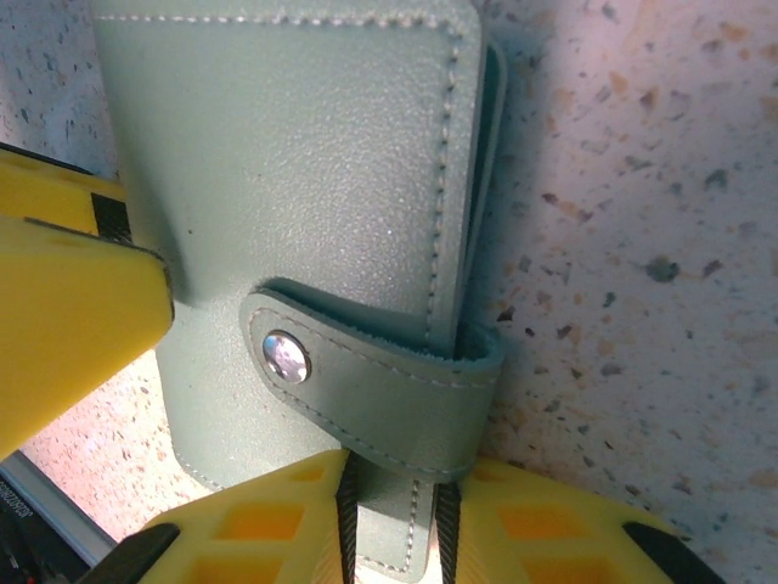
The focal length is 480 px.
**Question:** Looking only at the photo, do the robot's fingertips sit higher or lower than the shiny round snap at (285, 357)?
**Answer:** Lower

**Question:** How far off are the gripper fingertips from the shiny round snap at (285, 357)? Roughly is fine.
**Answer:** 3 centimetres

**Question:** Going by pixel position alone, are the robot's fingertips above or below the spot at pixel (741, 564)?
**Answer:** Above

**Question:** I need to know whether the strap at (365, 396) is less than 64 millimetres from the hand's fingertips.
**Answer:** Yes

